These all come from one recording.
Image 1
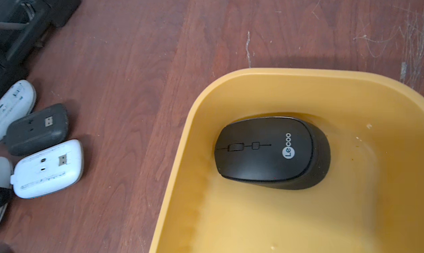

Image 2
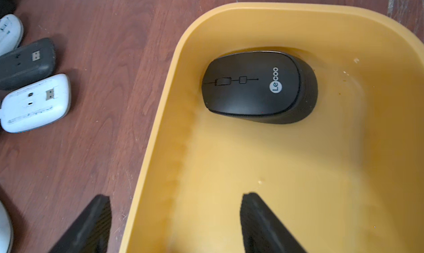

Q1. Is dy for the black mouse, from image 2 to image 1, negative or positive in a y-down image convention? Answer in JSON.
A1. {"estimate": "positive"}

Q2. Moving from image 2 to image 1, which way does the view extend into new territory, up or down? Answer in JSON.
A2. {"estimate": "up"}

